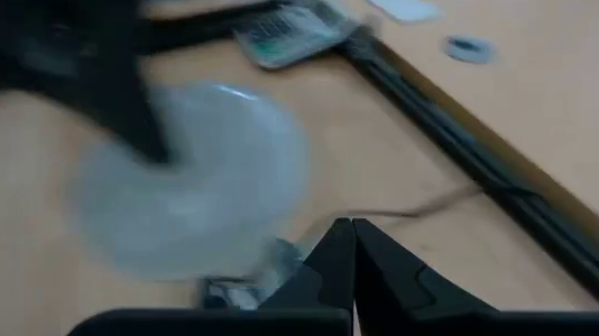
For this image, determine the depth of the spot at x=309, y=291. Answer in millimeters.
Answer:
64 millimeters.
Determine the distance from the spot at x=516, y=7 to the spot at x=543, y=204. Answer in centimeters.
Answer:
45.4 centimeters.
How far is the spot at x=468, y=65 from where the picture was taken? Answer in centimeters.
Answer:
48.9 centimeters.
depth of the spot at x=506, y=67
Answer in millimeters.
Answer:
483 millimeters.
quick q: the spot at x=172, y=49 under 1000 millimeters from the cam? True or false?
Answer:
True.
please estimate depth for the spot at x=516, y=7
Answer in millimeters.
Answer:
610 millimeters.
